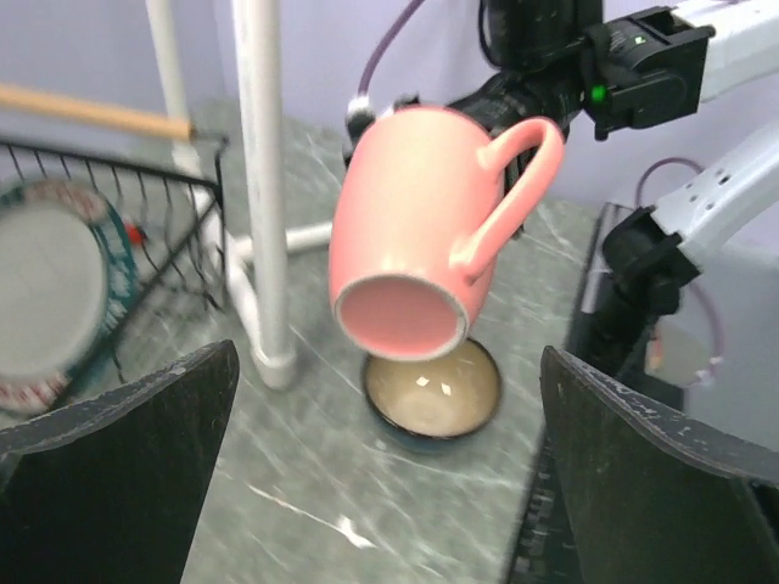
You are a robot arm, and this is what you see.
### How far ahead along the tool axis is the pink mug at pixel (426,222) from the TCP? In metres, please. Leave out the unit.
0.07

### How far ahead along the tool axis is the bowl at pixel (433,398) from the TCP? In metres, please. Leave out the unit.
0.16

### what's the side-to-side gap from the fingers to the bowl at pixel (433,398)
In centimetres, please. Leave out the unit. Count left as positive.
-3

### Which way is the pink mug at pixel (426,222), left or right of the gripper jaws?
right

